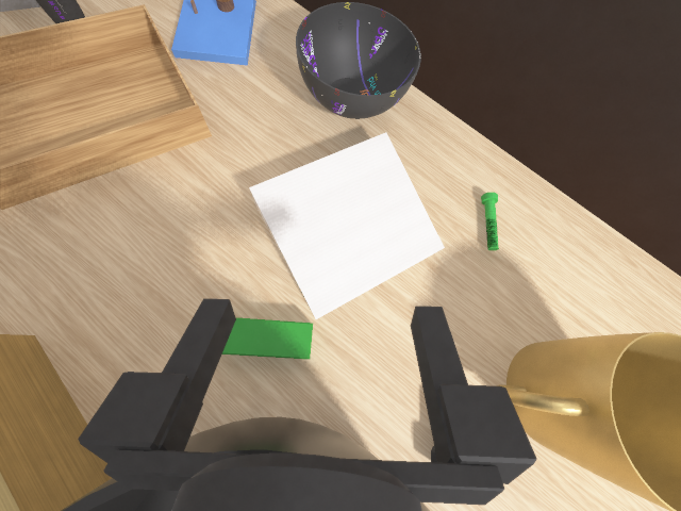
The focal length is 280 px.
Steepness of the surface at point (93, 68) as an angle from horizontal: 0 degrees
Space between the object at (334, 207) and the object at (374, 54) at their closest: 2.0 cm
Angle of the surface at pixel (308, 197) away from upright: 77 degrees
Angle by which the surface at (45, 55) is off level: 90 degrees
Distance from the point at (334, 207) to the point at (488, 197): 15.9 cm
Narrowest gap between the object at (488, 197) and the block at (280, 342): 18.4 cm
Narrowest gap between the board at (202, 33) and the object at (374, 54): 7.1 cm
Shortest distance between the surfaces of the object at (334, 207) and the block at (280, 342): 0.5 cm
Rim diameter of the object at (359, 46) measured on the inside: 11.6 cm
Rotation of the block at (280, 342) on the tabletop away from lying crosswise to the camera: 4 degrees
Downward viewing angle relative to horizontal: 71 degrees
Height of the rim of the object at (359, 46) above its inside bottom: 5.6 cm
